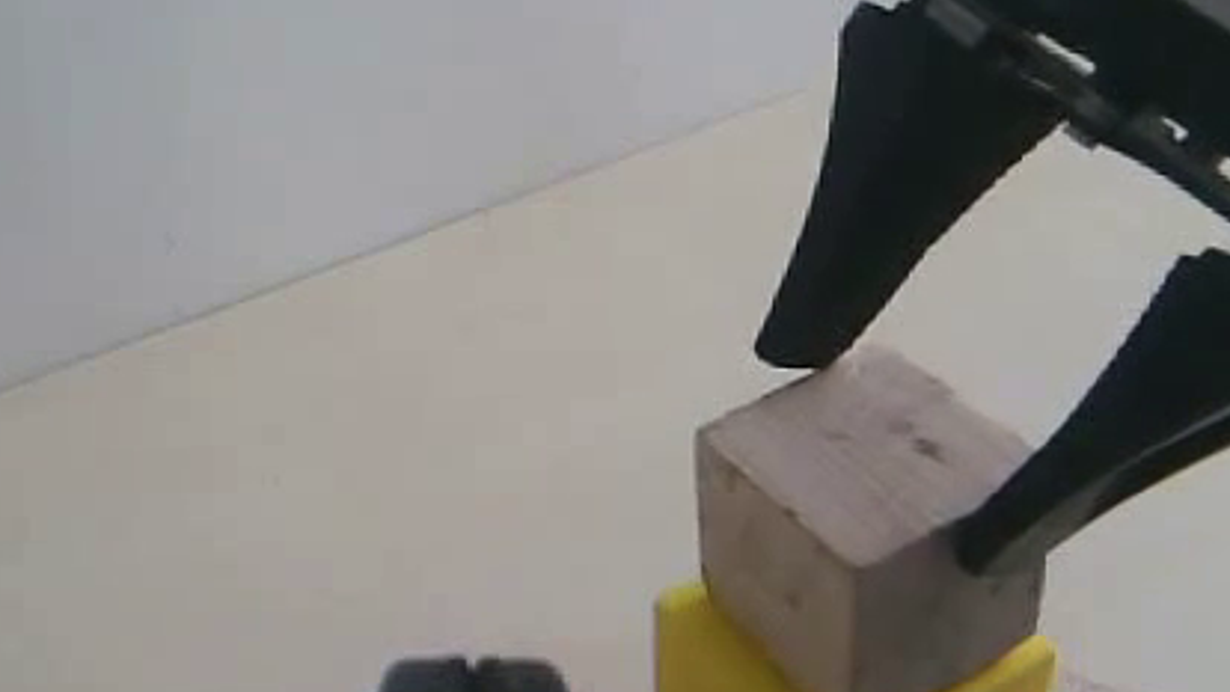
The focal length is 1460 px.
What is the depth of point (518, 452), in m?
0.599
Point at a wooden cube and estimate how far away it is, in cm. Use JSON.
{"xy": [836, 482], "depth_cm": 28.4}
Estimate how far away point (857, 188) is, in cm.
27.9
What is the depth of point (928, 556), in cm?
27.6
